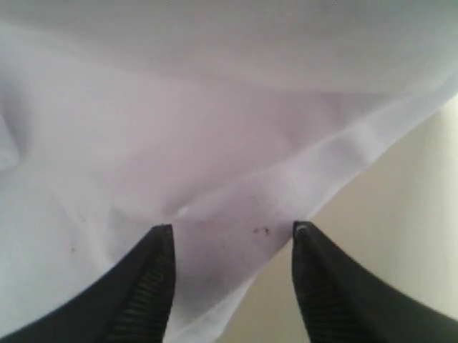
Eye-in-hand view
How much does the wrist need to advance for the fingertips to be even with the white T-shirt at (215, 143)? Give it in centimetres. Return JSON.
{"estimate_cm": 4.6}
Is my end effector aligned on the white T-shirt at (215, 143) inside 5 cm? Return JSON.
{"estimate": true}
